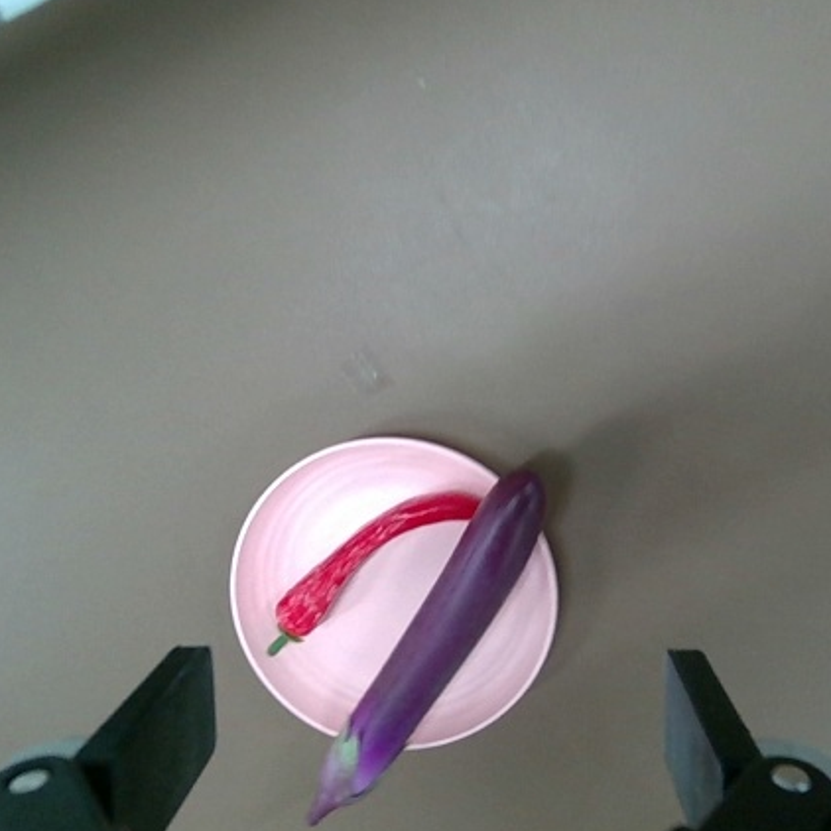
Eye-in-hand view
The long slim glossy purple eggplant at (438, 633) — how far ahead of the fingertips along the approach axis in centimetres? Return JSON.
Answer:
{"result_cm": 25.7}
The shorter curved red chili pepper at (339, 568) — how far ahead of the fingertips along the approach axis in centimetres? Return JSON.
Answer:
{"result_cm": 29.1}
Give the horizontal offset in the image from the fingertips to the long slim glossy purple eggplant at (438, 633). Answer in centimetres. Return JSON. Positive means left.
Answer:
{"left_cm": 2.0}
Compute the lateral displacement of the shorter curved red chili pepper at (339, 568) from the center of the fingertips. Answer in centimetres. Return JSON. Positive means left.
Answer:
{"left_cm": 8.1}
